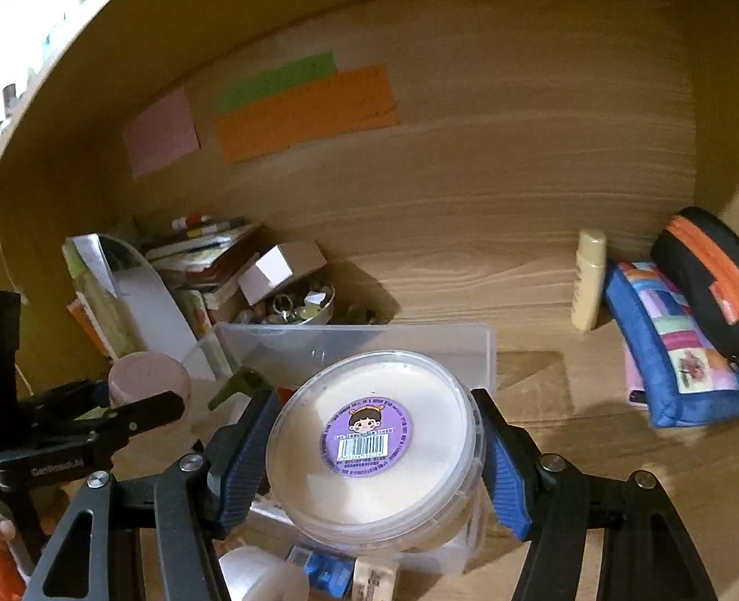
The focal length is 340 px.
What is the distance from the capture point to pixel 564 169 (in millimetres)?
269

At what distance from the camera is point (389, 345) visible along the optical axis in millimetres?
267

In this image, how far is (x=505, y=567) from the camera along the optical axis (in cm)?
14.5

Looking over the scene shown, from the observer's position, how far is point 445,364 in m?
0.26

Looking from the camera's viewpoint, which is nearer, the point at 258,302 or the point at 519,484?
the point at 519,484

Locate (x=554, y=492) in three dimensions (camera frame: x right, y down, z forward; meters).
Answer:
(0.043, 0.044, 0.061)

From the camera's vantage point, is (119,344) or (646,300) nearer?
(646,300)

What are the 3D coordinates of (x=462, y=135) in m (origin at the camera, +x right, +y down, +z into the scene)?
(0.086, -0.154, 0.283)

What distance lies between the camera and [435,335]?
0.25 meters

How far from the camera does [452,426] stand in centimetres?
9.5

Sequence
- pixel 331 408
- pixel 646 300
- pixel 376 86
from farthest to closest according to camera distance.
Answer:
pixel 376 86, pixel 646 300, pixel 331 408

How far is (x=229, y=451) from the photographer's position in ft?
0.25

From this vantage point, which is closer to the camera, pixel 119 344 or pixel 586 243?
pixel 586 243

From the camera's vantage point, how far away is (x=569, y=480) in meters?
0.06

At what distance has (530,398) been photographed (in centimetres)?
25.4

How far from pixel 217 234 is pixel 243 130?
12.1cm

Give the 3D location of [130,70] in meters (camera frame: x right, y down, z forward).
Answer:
(-0.242, -0.237, 0.220)

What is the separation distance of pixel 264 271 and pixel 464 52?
28.8 centimetres

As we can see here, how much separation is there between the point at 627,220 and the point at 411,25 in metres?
0.28

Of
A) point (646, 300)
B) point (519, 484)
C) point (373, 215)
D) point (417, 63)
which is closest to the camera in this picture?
point (519, 484)

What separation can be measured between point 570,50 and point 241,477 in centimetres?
36.7

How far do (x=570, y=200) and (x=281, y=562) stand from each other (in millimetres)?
371

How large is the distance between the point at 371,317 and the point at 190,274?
0.676 ft
